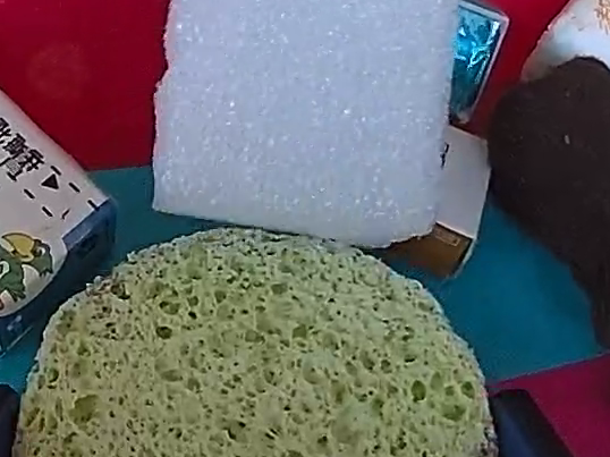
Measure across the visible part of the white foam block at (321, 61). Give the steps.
Real size ≈ 5.2 cm
Edges: (164, 36), (451, 82)
Size in the image = √((451 - 164)² + (82 - 36)²) = 291 px
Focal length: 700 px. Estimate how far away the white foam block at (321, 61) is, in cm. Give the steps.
Depth = focal length × real size / size in the image = 700 × 5.2 / 291 = 12.5 cm
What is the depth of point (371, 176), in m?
0.121
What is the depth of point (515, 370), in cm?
13.0
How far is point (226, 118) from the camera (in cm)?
11.9
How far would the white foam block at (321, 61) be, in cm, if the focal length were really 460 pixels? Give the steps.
Depth = focal length × real size / size in the image = 460 × 5.2 / 291 = 8.2 cm
